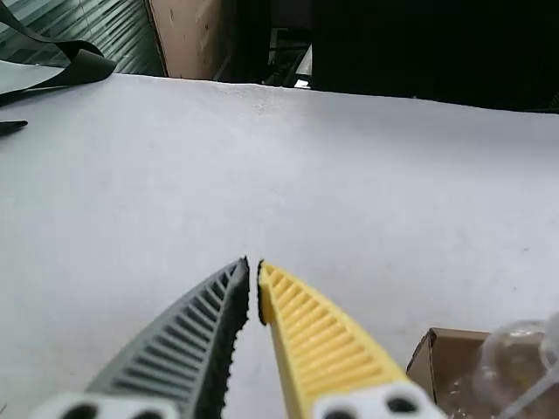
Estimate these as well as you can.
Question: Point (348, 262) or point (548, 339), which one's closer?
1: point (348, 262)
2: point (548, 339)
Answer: 2

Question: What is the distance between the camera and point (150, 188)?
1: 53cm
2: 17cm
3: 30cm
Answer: 3

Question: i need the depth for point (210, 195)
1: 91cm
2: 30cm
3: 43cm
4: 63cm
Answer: 2

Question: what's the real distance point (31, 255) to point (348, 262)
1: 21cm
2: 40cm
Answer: 1

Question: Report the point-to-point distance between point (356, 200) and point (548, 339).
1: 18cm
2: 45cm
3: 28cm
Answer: 1

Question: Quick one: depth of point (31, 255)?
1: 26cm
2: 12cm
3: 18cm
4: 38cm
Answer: 1

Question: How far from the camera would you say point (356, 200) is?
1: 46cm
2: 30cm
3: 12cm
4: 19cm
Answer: 2

